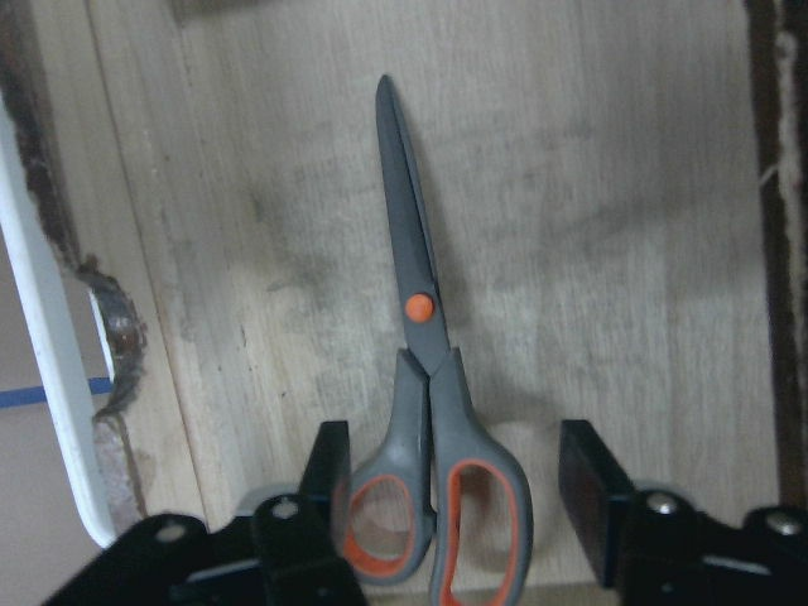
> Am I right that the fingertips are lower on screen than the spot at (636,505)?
nope
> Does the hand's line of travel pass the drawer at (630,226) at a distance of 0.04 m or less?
nope
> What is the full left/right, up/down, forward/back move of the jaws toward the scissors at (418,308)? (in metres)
0.011 m to the left / 0.025 m up / 0.055 m forward
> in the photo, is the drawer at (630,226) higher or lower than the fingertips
higher
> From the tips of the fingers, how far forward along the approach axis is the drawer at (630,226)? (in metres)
approx. 0.065 m
